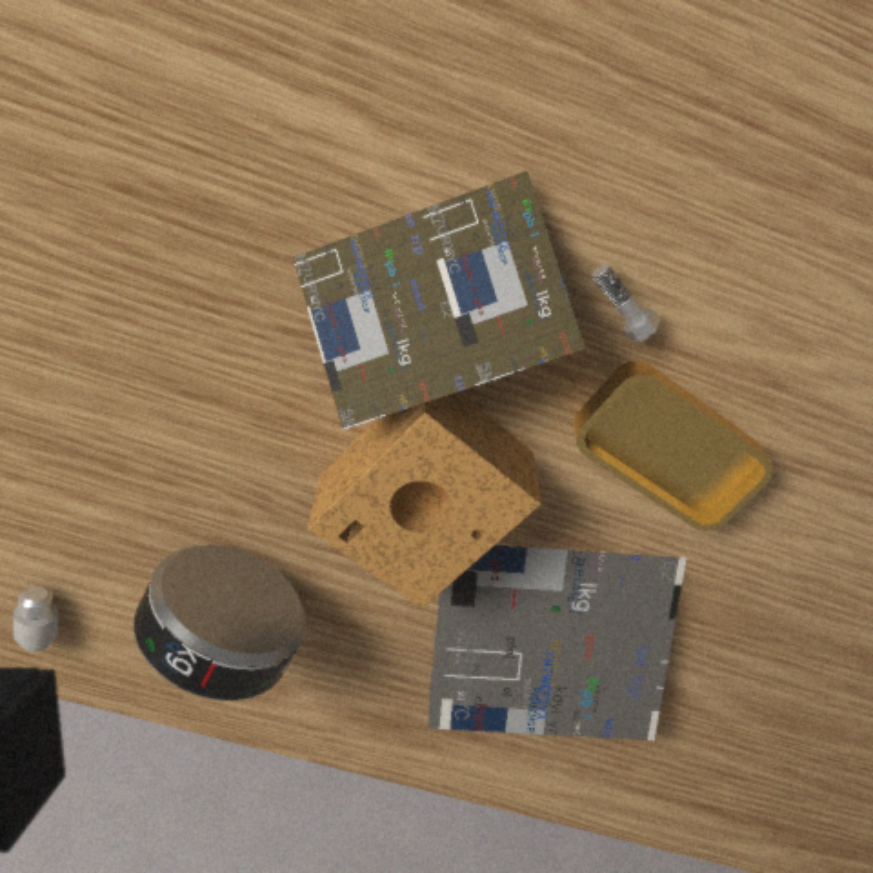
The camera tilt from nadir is 30°.
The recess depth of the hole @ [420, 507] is 2 cm.
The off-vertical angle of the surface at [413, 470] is 90°.
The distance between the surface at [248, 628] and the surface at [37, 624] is 14 cm.
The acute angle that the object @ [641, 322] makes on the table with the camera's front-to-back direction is 41°.
